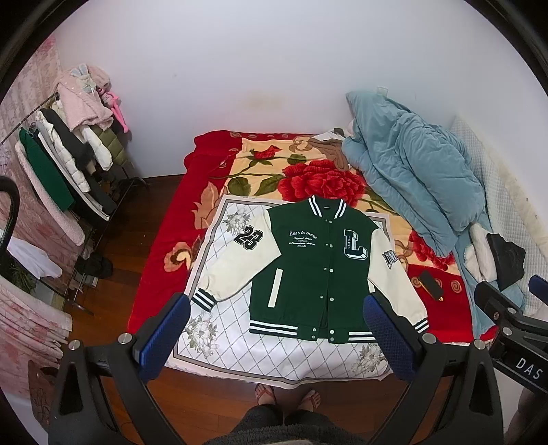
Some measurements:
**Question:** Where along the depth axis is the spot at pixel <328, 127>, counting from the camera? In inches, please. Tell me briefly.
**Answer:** Roughly 48.8 inches.

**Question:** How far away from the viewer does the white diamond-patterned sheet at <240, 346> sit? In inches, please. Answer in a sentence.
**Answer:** The camera is 22.9 inches from the white diamond-patterned sheet at <240, 346>.

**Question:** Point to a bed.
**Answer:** <161, 246>

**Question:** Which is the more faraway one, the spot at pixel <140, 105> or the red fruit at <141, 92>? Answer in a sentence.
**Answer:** I can't see the red fruit here.

